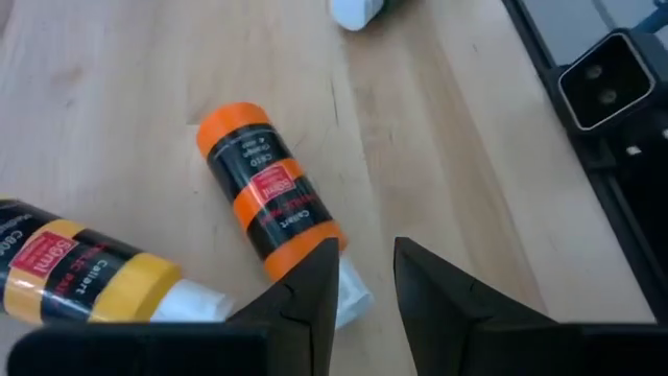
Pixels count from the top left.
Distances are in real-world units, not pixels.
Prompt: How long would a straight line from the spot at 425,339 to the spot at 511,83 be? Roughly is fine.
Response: About 0.21 meters

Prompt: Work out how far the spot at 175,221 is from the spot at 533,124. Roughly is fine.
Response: About 0.22 meters

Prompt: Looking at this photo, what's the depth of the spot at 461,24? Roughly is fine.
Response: About 0.25 meters

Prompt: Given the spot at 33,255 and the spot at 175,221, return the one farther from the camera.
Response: The spot at 175,221

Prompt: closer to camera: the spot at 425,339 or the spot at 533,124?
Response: The spot at 425,339

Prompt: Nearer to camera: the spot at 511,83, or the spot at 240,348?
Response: The spot at 240,348

